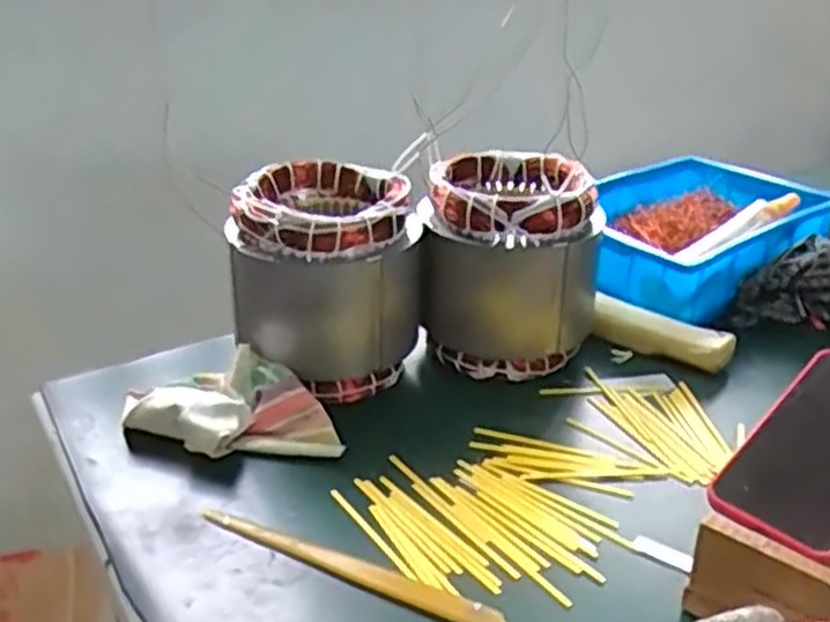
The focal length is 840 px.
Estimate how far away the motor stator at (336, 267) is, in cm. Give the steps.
Opposite edges: (322, 159), (322, 402)
True size ~ 20.4 cm
Size in the image = 402 - 159 = 243 px
Depth = focal length * true size / size in the image = 840 * 20.4 / 243 = 70.5 cm
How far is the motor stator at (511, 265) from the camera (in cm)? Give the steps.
Opposite edges: (511, 151), (511, 381)
True size ~ 20.3 cm
Size in the image = 381 - 151 = 230 px
Depth = focal length * true size / size in the image = 840 * 20.3 / 230 = 74.1 cm
